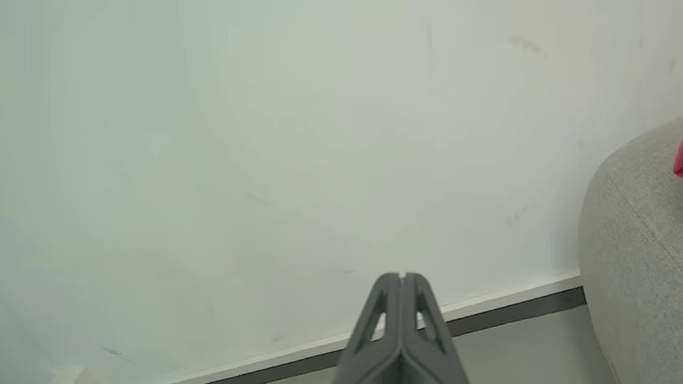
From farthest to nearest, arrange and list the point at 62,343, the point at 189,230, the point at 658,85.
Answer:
the point at 62,343 → the point at 189,230 → the point at 658,85

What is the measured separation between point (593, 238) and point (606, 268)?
0.163 feet

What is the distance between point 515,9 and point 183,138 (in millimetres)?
463

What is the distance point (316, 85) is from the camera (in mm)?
583

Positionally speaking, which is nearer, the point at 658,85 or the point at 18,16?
the point at 658,85

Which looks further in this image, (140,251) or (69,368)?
(69,368)

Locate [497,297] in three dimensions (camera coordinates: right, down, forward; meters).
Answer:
(0.254, 0.171, 0.670)

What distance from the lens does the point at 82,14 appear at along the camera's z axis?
0.60 m

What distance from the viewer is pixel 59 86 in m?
0.65

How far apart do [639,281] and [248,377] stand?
0.77m

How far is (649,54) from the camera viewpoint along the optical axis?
0.49m

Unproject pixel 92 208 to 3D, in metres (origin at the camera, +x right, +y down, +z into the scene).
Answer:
(-0.389, 0.029, 0.736)

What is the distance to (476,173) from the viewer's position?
1.941ft

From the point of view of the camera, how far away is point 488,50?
52.4 cm

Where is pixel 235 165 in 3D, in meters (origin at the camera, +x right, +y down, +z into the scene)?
(-0.150, -0.036, 0.656)

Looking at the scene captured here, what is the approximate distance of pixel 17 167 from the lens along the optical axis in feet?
2.38

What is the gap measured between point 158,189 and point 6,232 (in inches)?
12.37

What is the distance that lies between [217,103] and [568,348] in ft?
2.03

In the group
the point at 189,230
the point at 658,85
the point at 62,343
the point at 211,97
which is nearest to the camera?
the point at 658,85

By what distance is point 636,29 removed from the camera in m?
0.48

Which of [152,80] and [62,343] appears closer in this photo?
[152,80]

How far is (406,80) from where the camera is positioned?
1.833 feet

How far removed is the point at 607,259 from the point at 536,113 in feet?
0.82
